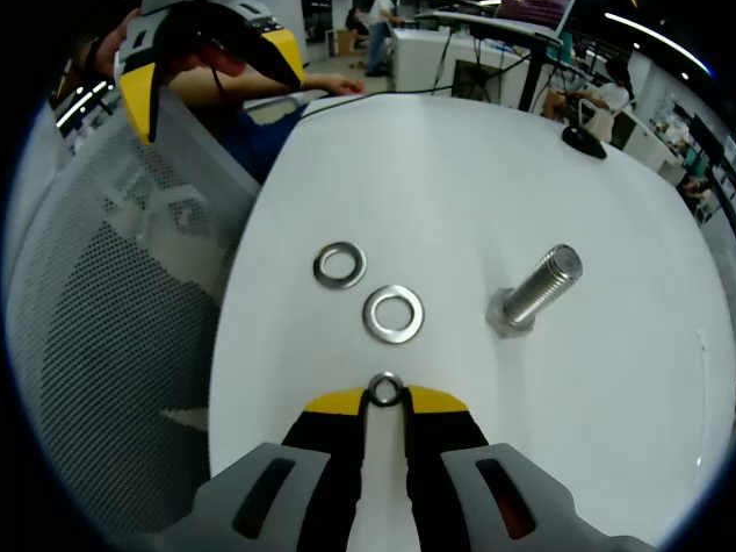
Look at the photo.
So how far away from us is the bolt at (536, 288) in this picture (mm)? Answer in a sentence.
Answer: Seen from the camera, the bolt at (536, 288) lies at a depth of 95 millimetres.
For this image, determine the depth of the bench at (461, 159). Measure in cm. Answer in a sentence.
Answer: The depth of the bench at (461, 159) is 22.0 centimetres.
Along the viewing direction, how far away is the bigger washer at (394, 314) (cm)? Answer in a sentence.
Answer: The depth of the bigger washer at (394, 314) is 14.4 centimetres.
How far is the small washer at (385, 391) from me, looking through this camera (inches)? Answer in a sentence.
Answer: The small washer at (385, 391) lies at roughly 4.8 inches from the camera.
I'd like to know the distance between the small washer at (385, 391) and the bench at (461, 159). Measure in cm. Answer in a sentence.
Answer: The small washer at (385, 391) and the bench at (461, 159) sit about 22.3 centimetres from each other.
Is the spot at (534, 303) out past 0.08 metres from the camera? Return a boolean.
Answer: True
